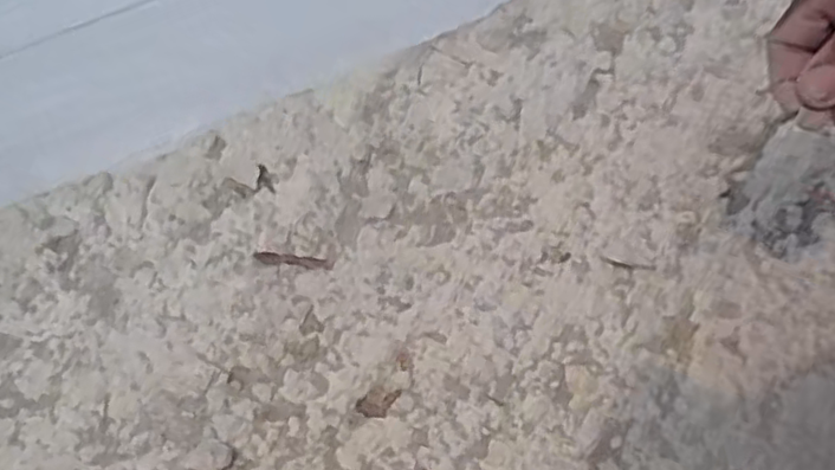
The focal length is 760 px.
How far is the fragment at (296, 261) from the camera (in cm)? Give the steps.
Edge pixels: (253, 256), (331, 266)
True span ≈ 5.6 cm
Span in pixels = √((331 − 253)² + (266 − 256)²) = 79 px
Depth = focal length × true span / span in pixels = 760 × 5.6 / 79 = 53.9 cm
